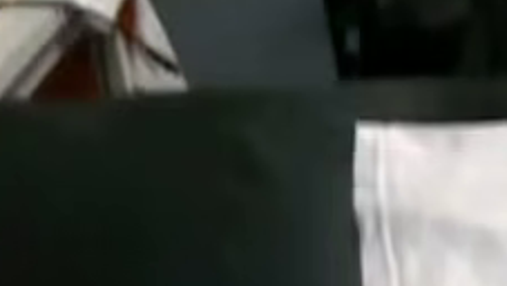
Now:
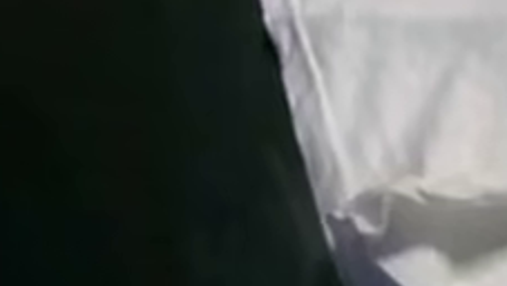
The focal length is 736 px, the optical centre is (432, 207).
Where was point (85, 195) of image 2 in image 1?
out of view
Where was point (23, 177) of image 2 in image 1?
out of view
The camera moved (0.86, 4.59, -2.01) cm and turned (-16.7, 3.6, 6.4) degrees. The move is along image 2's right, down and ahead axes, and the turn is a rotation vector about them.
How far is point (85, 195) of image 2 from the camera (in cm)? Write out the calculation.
Same point in image 1: out of view, so can't triangulate
Estimated depth ≈ 29.4 cm
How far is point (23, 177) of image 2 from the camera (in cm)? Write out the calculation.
Same point in image 1: out of view, so can't triangulate
Estimated depth ≈ 30.2 cm
